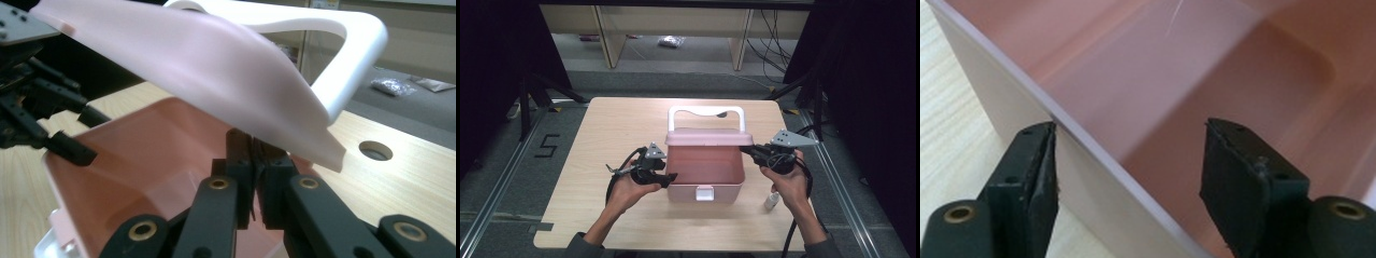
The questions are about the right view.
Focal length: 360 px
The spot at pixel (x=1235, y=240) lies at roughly 0.084 m from the camera.
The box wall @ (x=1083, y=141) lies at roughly 0.085 m from the camera.
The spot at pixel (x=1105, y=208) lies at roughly 0.119 m from the camera.
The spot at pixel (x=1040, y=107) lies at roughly 0.093 m from the camera.
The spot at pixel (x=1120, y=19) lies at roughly 0.263 m from the camera.
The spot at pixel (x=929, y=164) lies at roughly 0.204 m from the camera.
